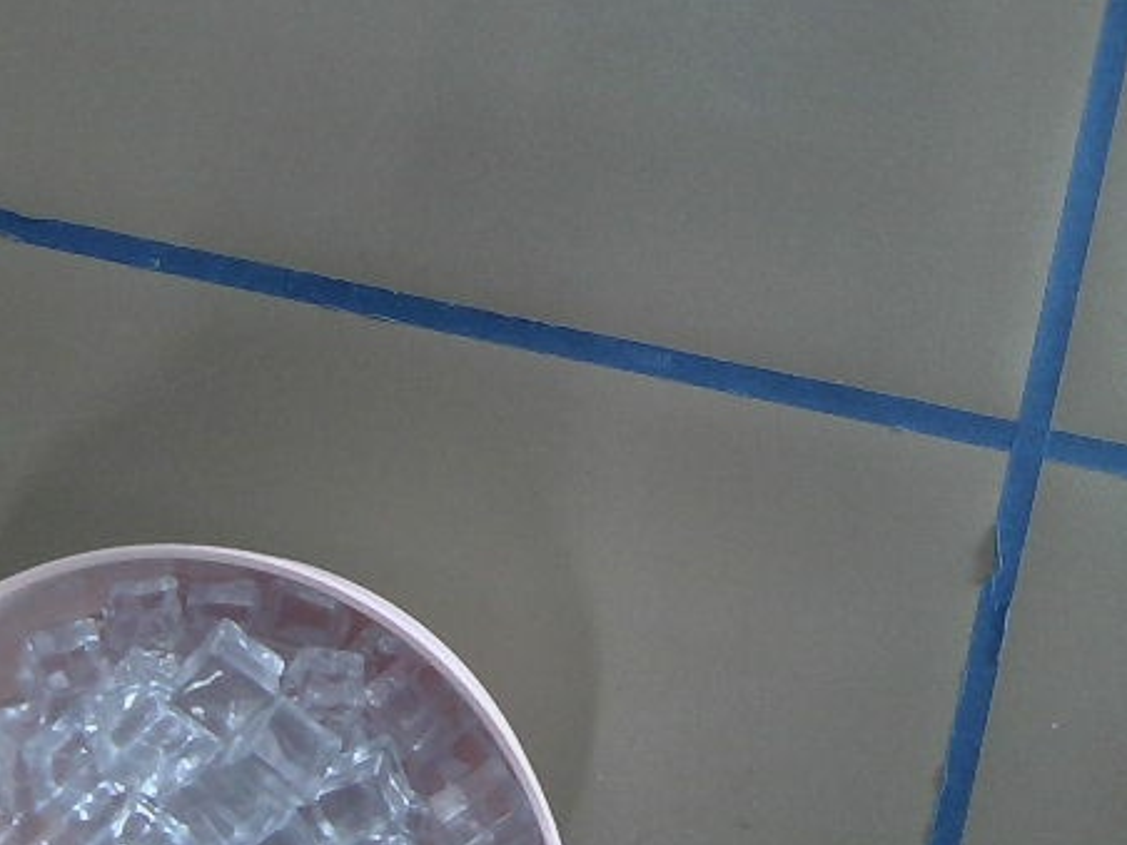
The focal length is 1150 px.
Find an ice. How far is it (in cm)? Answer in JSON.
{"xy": [230, 681], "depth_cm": 31.3}
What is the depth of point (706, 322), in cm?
37.5
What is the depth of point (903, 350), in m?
0.37
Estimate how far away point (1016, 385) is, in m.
0.37
